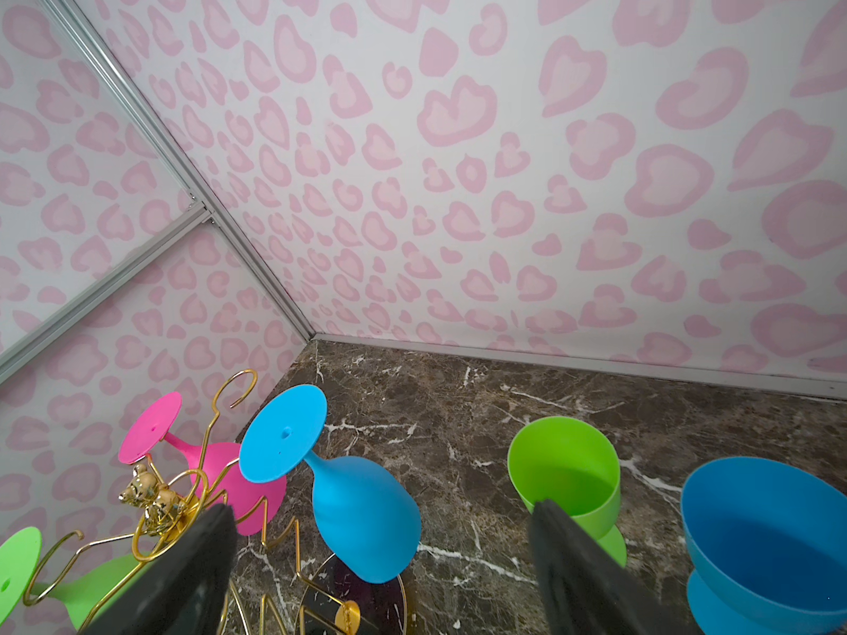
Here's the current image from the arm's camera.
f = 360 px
If the wide blue cup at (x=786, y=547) were pushed sideways toward the image's nearest edge, would it go right or left?
Answer:
right
Which direction should the blue goblet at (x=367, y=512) be nudged, right or left, to bring it sideways toward the wide blue cup in the picture?
Answer:
right
